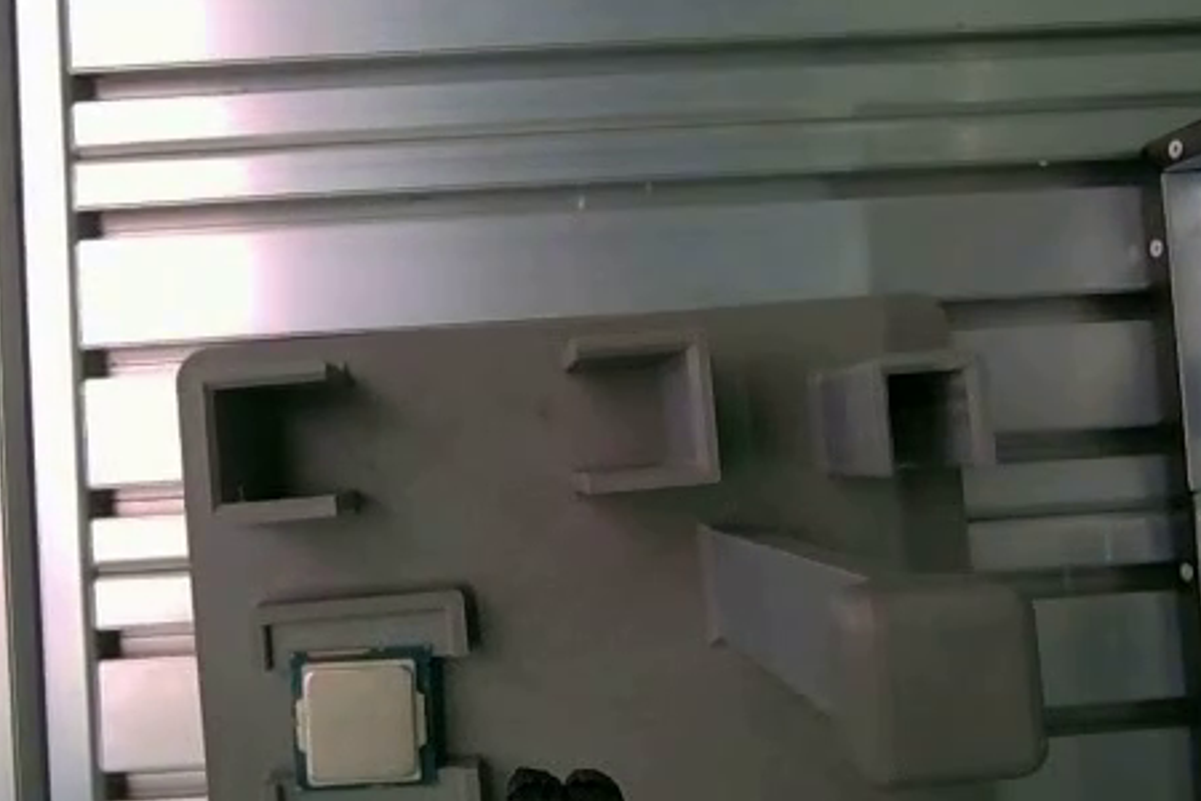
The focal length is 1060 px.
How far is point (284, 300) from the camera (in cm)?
30.2
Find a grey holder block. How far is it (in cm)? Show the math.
Location: (916, 663)
Opposite edges: (849, 756), (886, 576)
Apparent span = √((886 − 849)² + (756 − 576)²) = 184 px
True span ≈ 2.8 cm
Distance = focal length × true span / apparent span = 1060 × 2.8 / 184 = 16.1 cm
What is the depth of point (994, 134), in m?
0.310
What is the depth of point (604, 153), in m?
0.307
